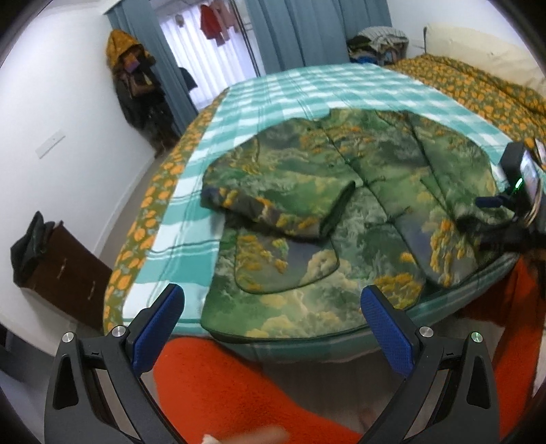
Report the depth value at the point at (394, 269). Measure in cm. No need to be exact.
22 centimeters

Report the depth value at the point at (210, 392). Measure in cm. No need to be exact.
16 centimeters

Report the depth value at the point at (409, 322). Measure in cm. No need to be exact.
7 centimeters

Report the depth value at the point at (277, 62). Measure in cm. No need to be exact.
186 centimeters

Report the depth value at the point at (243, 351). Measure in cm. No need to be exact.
24 centimeters

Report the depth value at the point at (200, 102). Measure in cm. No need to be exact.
323 centimeters

